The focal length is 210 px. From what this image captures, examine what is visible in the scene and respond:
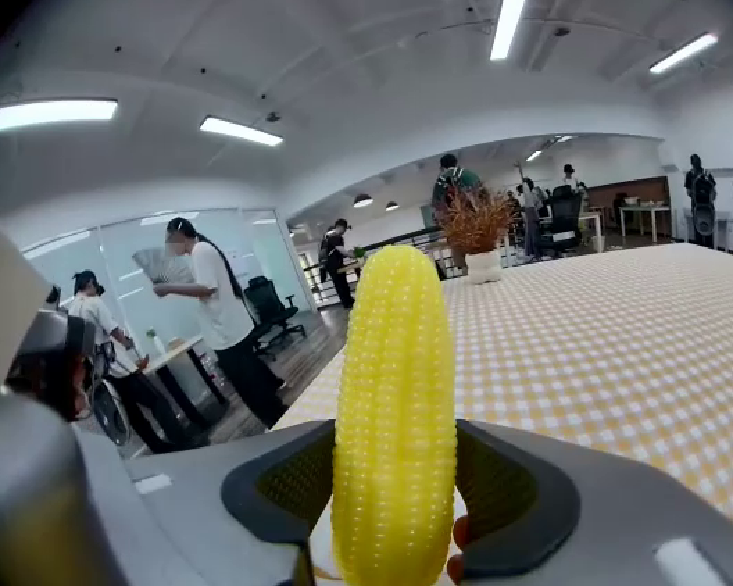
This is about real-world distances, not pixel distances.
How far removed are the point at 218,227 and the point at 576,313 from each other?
389.2 centimetres

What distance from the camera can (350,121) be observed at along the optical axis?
3.271 metres

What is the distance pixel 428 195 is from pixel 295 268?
3413 millimetres

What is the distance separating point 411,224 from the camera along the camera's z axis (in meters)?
4.926

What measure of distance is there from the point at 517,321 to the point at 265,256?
405.6 cm

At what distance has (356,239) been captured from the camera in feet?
17.919

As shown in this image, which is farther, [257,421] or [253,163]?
[253,163]

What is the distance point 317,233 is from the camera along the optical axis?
18.095 ft

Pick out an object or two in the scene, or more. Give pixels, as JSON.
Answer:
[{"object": "checked-cloth table", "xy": [673, 360]}, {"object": "glazed partition", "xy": [120, 282]}]

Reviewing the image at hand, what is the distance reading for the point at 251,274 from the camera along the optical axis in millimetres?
3360

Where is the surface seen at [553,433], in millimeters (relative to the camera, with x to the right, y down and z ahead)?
(148, 112, 106)

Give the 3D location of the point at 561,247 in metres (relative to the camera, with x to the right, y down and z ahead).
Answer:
(2.364, -0.628, 1.928)

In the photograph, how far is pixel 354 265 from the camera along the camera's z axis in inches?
123.51

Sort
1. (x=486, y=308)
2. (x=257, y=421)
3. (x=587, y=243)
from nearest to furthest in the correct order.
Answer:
(x=486, y=308) < (x=257, y=421) < (x=587, y=243)

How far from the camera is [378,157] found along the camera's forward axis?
10.914 feet

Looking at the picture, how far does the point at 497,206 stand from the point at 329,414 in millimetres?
529

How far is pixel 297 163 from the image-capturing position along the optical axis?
3.836 m

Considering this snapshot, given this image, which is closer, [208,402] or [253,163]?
[208,402]
